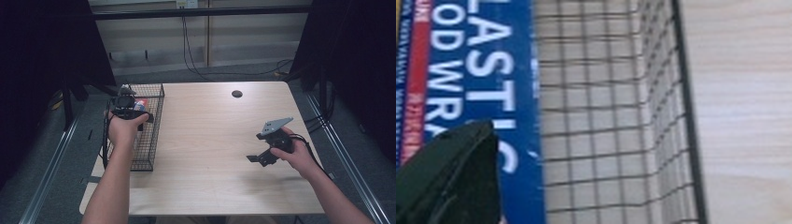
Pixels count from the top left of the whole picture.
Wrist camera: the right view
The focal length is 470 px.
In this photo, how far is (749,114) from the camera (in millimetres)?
255

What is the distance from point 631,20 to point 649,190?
0.10 metres

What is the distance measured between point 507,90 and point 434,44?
0.097 feet

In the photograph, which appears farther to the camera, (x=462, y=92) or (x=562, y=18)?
(x=562, y=18)

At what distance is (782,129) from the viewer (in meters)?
0.25

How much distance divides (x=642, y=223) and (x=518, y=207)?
0.381 ft

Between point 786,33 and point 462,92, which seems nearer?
point 462,92

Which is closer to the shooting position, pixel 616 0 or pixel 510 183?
pixel 510 183

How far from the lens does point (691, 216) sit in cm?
22.6

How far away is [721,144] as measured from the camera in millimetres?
249

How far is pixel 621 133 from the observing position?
0.25m

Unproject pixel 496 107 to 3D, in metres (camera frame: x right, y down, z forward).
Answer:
(-0.030, -0.001, 0.149)

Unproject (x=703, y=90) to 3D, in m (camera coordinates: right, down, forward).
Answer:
(0.061, -0.012, 0.256)

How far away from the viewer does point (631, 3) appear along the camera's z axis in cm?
26.7

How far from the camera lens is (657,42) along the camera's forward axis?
26.2 centimetres

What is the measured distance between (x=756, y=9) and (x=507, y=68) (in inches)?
6.90

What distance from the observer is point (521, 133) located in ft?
0.48
